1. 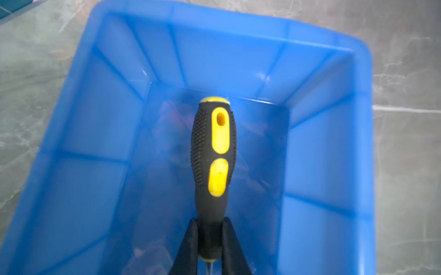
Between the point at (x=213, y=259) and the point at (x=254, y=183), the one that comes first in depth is the point at (x=213, y=259).
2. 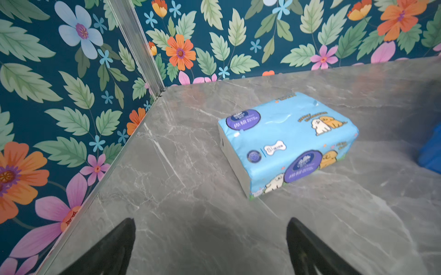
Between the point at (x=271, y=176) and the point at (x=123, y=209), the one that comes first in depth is the point at (x=271, y=176).
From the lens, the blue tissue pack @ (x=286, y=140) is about 17.5 cm away.
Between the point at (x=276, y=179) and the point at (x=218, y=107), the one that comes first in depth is the point at (x=276, y=179).
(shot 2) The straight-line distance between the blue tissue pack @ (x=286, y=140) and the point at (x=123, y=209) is 23.3 cm.
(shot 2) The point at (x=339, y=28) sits 35.4 cm from the camera.
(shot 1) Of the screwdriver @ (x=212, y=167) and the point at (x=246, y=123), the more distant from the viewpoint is the point at (x=246, y=123).
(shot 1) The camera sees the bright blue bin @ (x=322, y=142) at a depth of 8.3 cm.
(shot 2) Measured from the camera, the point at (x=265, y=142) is 17.9 cm away.
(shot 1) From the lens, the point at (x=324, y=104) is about 8.5 cm away.
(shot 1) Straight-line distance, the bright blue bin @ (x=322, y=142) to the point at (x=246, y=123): 5.4 cm.
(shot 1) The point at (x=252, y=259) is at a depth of 10.6 cm.
